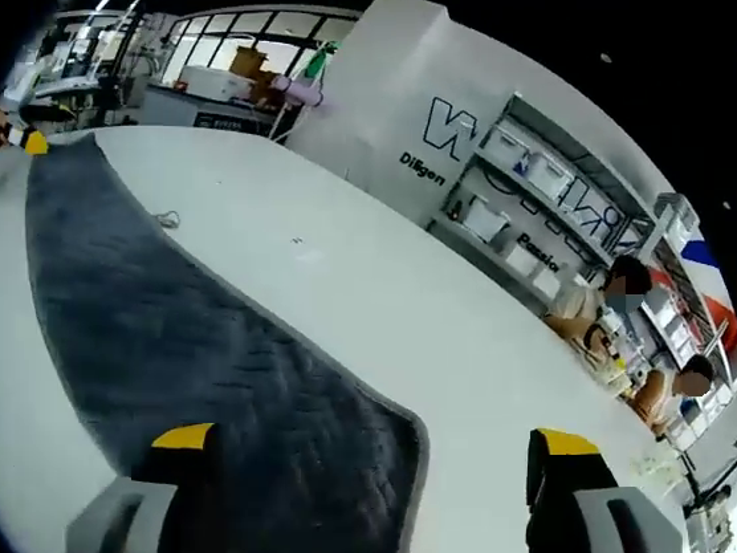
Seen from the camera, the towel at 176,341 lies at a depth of 0.16 m.
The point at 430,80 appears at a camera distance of 2.31 m.
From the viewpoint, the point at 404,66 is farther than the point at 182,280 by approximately 2.04 m.
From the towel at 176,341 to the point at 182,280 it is 0.07 m.
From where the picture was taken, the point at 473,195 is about 2.55 m away.
